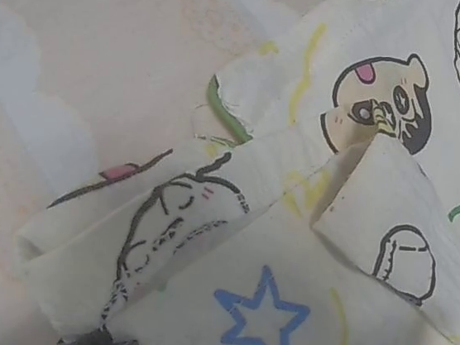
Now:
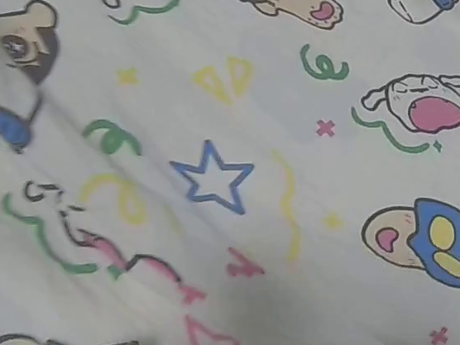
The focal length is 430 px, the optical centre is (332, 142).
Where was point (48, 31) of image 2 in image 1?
[421, 91]
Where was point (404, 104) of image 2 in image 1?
out of view
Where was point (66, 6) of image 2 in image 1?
[434, 71]
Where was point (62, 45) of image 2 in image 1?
[432, 113]
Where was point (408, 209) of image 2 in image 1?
out of view
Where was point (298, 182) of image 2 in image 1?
out of view
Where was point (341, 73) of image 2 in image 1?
out of view
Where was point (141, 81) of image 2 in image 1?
out of view
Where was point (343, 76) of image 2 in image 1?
out of view
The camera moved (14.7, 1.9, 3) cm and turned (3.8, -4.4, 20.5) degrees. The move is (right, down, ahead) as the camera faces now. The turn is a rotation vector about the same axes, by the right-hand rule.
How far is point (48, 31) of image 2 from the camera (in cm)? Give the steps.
Match in image 1: (421, 91)
Lens distortion: too large to triangulate
Depth: about 13.8 cm
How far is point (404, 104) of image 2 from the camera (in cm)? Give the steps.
Match in image 1: out of view, so can't triangulate
Depth: about 18.6 cm
